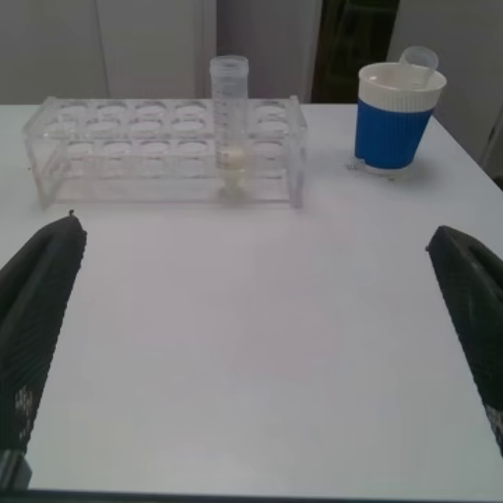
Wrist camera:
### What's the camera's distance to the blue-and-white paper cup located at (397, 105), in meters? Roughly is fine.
0.40 meters

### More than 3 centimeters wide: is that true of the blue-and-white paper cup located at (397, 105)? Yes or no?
yes

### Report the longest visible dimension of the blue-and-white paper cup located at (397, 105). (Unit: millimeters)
101 millimeters

